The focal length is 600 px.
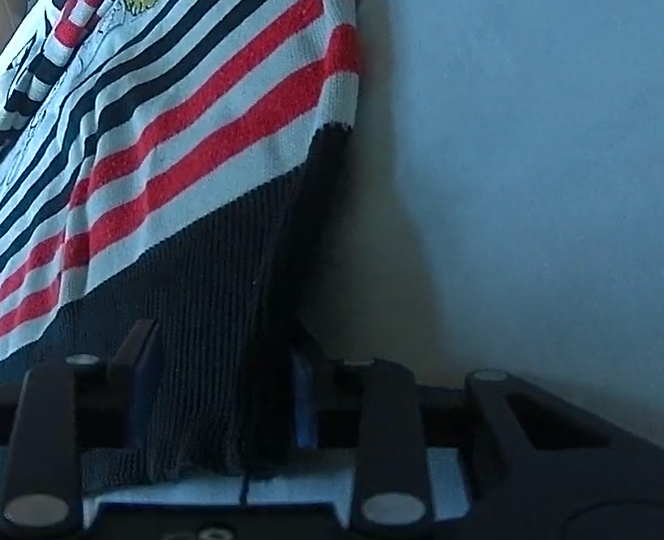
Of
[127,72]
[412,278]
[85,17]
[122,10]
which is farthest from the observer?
[85,17]

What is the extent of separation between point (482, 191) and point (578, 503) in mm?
101

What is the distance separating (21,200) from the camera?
380 millimetres

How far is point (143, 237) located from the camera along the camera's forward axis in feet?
0.754

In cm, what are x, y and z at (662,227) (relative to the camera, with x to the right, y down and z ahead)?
(7.0, -0.7, 11.5)

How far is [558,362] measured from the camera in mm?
122

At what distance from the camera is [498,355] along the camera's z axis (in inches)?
5.26

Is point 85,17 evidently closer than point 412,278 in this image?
No

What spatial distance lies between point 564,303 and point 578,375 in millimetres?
17

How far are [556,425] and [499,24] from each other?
12.2 cm

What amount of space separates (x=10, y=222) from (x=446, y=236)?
0.336 m

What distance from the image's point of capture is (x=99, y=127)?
293mm

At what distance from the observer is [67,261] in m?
0.266

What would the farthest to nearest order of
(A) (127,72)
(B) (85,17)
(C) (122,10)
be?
1. (B) (85,17)
2. (C) (122,10)
3. (A) (127,72)

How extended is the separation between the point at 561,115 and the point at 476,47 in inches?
1.54

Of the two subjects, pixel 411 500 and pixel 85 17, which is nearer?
pixel 411 500

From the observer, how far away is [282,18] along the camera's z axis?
22.1 cm

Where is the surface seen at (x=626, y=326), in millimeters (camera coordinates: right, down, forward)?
(60, 13, 114)

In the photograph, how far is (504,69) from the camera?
0.158 metres

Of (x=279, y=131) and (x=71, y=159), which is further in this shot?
(x=71, y=159)

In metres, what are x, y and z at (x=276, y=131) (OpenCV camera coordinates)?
(-0.018, -0.046, 0.197)

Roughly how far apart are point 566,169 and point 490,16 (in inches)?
2.32

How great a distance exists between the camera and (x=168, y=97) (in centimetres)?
26.2
